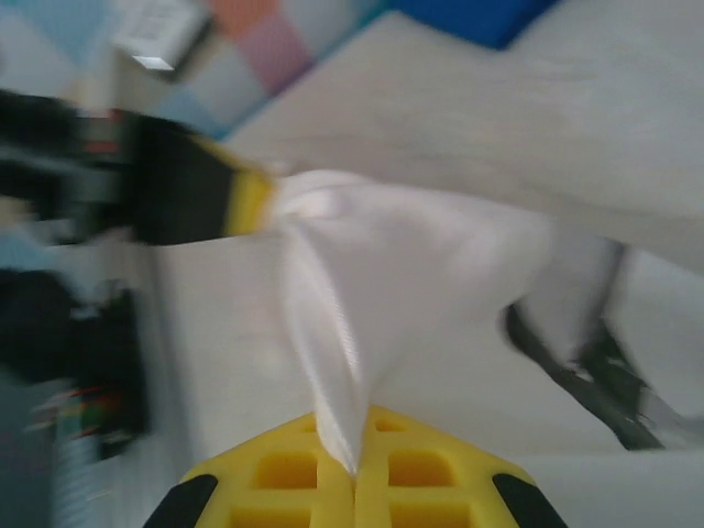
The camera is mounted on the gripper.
<question>Work out whether the surface at 218,294 or the surface at 52,207 is the more distant one.</question>
<answer>The surface at 218,294</answer>
<question>How far from the surface at 52,207 is the surface at 218,294? Report lengths in cm.</question>
<answer>Roughly 25.1 centimeters</answer>
<question>Could you check if the surface at 678,144 is closer to the camera than 60 centimeters?</question>
<answer>Yes</answer>
<question>What distance is the surface at 553,97 from the camera at? Report lengths in cm.</question>
<answer>Roughly 38.4 centimeters</answer>
<question>Ranking the surface at 570,404 and the surface at 369,147 by distance from the camera, which comes out farther?</question>
<answer>The surface at 369,147</answer>
<question>What distance separates the surface at 278,418 from the camera? Report lengths in cm.</question>
<answer>Roughly 34.9 centimeters</answer>
